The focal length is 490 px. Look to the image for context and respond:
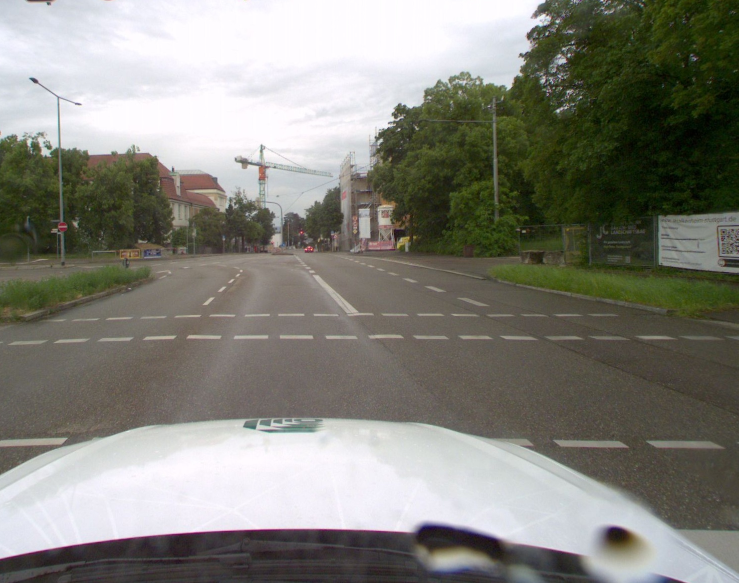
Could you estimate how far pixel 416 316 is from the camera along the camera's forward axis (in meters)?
9.90

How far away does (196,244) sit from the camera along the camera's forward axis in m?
62.1

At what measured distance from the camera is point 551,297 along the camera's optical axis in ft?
45.6

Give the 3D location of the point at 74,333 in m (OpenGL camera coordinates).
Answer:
(-5.02, -0.75, -7.63)

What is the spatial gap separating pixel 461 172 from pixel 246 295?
1118 inches

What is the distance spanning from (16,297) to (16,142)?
54910mm

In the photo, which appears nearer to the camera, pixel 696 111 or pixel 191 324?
pixel 191 324

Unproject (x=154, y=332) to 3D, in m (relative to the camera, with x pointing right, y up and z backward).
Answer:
(-3.51, -0.69, -7.54)

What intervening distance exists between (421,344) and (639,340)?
327 cm

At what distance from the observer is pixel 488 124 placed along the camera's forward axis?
129 ft

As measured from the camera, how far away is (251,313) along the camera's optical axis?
974 centimetres

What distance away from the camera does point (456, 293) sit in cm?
1441

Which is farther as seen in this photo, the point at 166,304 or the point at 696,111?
the point at 696,111

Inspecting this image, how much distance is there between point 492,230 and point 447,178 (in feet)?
24.9

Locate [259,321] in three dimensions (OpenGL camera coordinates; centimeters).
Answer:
(-207, -54, -885)

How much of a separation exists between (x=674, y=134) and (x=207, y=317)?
1558 cm

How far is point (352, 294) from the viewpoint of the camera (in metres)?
13.4

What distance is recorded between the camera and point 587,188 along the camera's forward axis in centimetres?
2019

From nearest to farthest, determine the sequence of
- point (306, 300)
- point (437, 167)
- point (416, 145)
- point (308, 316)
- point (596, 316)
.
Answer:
1. point (308, 316)
2. point (596, 316)
3. point (306, 300)
4. point (437, 167)
5. point (416, 145)

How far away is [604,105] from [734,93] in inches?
129

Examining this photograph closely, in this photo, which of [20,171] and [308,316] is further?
[20,171]

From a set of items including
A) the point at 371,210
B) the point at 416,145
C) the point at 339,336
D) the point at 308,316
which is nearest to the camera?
the point at 339,336

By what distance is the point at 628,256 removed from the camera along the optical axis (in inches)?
806
